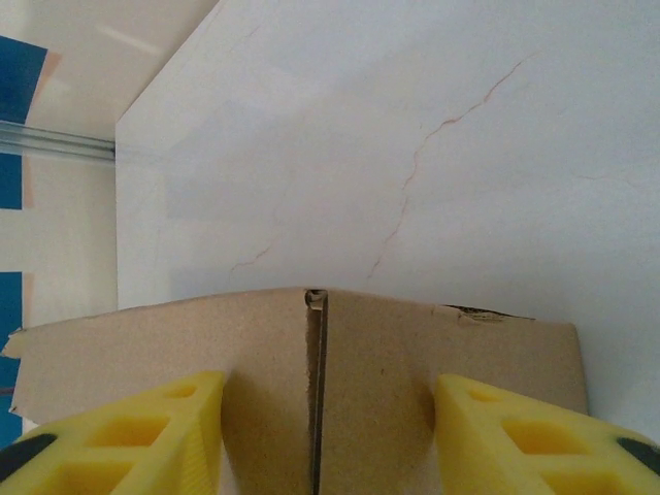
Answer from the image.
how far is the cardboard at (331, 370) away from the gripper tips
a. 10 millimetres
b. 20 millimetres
b. 20 millimetres
